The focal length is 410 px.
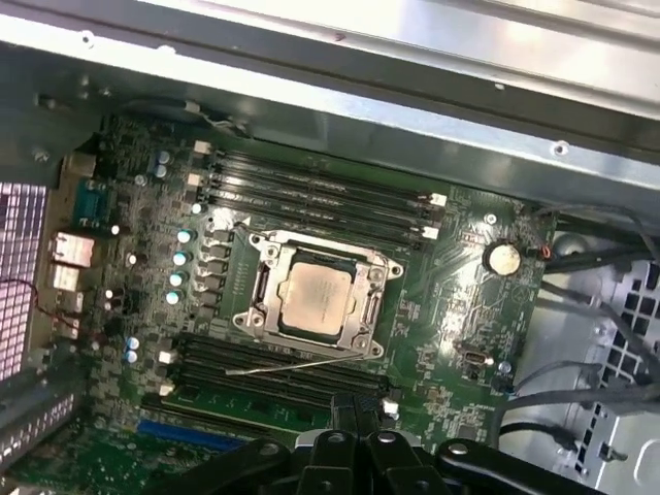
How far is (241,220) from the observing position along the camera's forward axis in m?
0.272

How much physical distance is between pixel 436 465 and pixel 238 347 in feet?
0.627

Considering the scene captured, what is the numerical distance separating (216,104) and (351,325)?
0.156 meters

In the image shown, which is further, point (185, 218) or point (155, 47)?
point (185, 218)

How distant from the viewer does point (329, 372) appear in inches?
10.93

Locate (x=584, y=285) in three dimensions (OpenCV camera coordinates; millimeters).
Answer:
(184, 23, 291)

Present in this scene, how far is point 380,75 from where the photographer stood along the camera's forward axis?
115 mm

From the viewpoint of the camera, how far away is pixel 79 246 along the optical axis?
24.5 centimetres

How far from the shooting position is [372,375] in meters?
0.277

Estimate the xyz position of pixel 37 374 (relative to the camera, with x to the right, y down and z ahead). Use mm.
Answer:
(-187, 78, 260)

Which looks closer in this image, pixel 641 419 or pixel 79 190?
pixel 641 419

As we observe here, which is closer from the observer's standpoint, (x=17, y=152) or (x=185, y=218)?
(x=17, y=152)

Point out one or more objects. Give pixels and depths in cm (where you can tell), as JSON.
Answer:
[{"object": "wire lever", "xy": [281, 368]}, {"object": "motherboard", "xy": [454, 310], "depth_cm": 27.6}, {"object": "cpu", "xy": [315, 299], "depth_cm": 26.8}, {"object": "socket", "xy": [260, 303], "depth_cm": 27.5}]

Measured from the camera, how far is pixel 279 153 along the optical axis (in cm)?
26.7

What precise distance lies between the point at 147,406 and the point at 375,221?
199mm

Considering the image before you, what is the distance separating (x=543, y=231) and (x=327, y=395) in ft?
0.598

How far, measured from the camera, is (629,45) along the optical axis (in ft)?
0.909

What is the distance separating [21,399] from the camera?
23.6 centimetres
